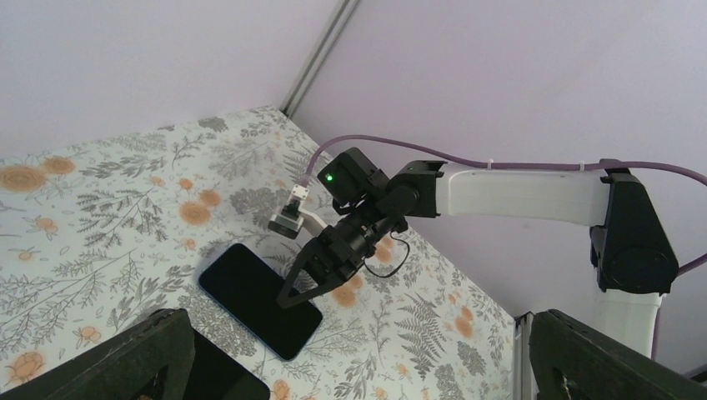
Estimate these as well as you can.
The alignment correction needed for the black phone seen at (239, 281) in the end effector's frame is 14.8 centimeters left and 20.7 centimeters down.
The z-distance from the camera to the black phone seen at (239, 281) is 44.3 centimeters.
